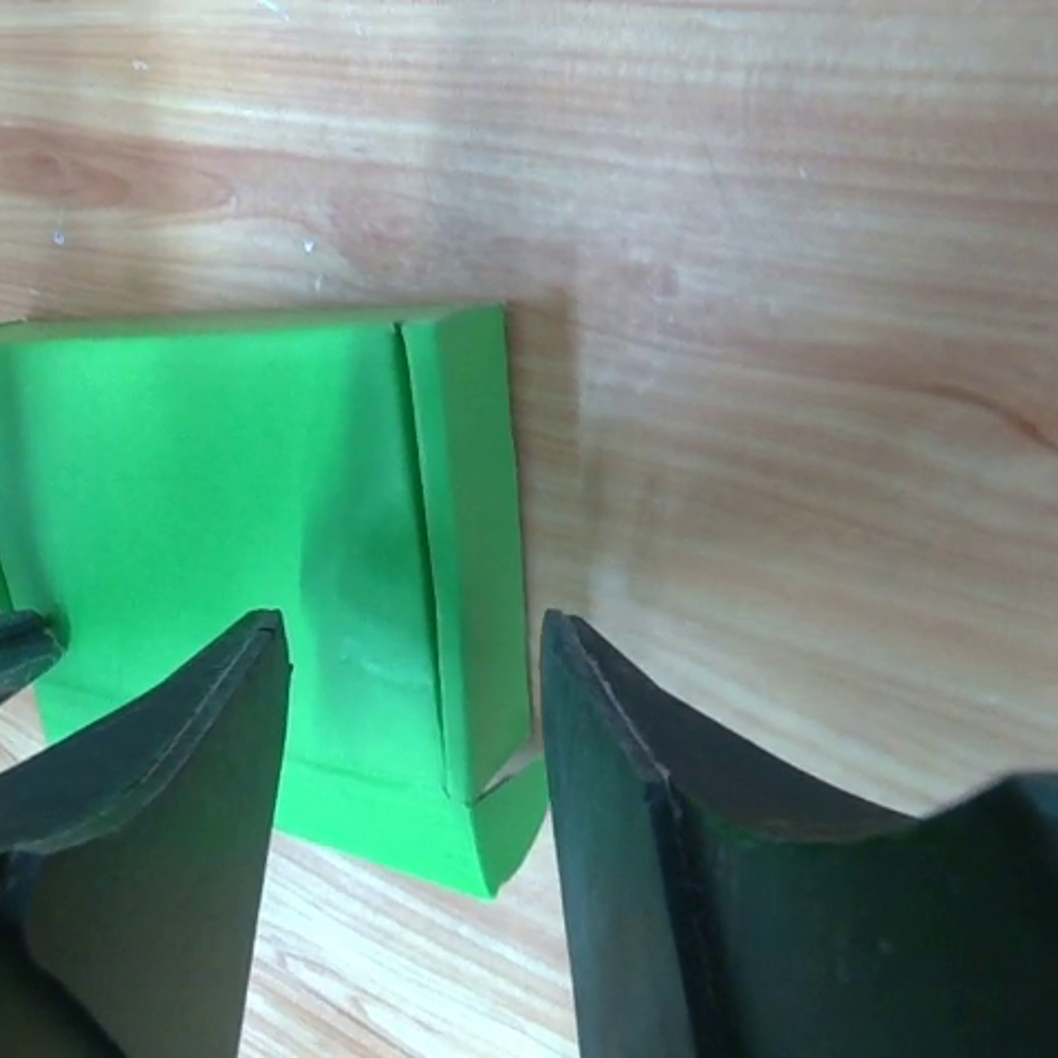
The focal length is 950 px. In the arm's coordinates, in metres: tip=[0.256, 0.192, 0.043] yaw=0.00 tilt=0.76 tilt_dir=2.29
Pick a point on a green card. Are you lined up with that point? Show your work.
Green card: pixel (223, 468)
Going straight down, the gripper lands at: (399, 621)
Error right in the image ≈ -0.035 m
Error up in the image ≈ 0.021 m
Image right, in the arm's axes = (cos(yaw), sin(yaw)) = (cos(0.00), sin(0.00)) = (1.000, 0.000)
Image up, in the arm's axes = (-sin(yaw), cos(yaw)) = (0.000, 1.000)
Move = error right × image right + error up × image up = -0.035 × (1.000, 0.000) + 0.021 × (0.000, 1.000) = (-0.035, 0.021) m
Goal = tip + move = (0.256, 0.192) + (-0.035, 0.021) = (0.221, 0.213) m
Length of the move = √((-0.035)² + 0.021²) = 0.041 m
Lined up (within 0.02 m)? 0.041 ≥ 0.02, so no
